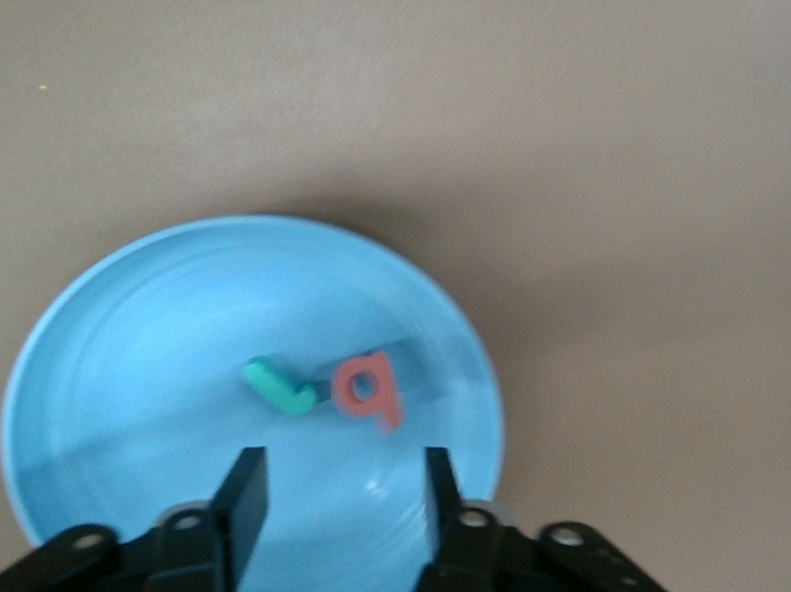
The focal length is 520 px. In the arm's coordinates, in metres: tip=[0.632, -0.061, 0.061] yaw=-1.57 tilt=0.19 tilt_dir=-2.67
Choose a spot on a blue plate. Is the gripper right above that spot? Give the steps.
Blue plate: at (107, 354)
Spot straight below the gripper: (340, 392)
Error right in the image ≈ -0.094 m
Error up in the image ≈ 0.021 m
Image right, in the arm's axes = (cos(yaw), sin(yaw)) = (cos(-1.57), sin(-1.57)) = (0.001, -1.000)
Image up, in the arm's axes = (-sin(yaw), cos(yaw)) = (1.000, 0.001)
Move = error right · image right + error up · image up = -0.094 · (0.001, -1.000) + 0.021 · (1.000, 0.001) = (0.021, 0.094) m
Target = tip + move = (0.632, -0.061) + (0.021, 0.094) = (0.653, 0.033) m
Length of the move = √(0.021² + 0.094²) = 0.096 m
Lined up (within 0.02 m)? 0.096 ≥ 0.02, so no
